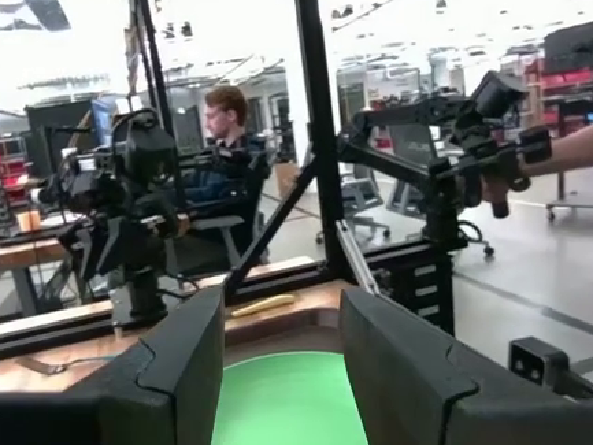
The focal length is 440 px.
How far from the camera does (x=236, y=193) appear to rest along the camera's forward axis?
1.940 m

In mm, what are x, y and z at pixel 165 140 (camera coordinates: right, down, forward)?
(-189, -118, 622)

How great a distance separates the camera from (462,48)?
504.4 cm

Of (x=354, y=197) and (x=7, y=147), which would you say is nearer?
(x=354, y=197)

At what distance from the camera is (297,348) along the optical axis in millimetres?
607

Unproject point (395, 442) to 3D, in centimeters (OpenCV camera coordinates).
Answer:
(1.7, 3.8, 7.8)

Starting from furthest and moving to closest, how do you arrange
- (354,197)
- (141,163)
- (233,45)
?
(233,45) → (354,197) → (141,163)

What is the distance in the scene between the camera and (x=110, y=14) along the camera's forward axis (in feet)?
14.646

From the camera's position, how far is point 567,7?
4733 mm

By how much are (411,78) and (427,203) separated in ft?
15.069

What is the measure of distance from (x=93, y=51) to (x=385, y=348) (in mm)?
5255

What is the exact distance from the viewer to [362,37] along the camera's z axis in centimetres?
504.3

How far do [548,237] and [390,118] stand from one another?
9.901 feet

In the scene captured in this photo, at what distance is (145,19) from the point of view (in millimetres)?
1747

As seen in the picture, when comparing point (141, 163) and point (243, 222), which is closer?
point (141, 163)

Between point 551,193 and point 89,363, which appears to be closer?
point 89,363

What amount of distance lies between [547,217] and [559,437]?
4.346 metres

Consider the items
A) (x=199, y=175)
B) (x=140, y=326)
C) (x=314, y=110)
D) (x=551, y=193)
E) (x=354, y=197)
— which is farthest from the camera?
(x=551, y=193)

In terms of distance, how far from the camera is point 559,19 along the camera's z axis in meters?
4.777

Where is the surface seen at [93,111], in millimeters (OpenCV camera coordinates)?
(-1413, -774, 2968)

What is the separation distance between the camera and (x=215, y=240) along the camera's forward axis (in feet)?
6.742

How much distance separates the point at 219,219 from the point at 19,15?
396.8cm

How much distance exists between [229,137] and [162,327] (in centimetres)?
184.2
